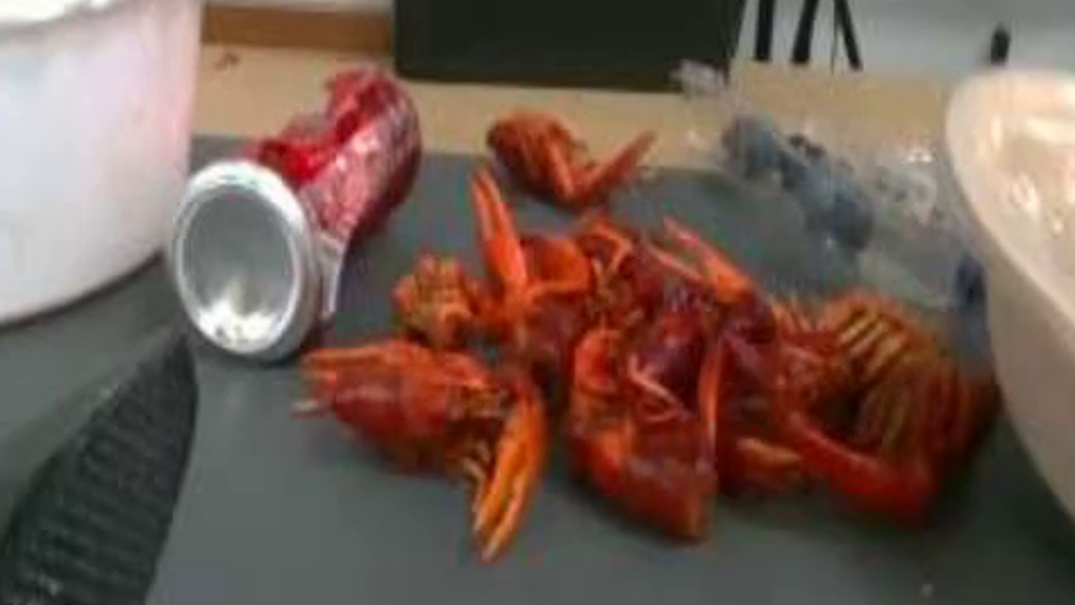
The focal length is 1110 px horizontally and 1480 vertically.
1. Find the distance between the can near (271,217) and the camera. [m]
~0.38 m.
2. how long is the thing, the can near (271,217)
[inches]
~5 in.
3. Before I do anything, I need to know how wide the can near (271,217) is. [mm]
~55 mm.
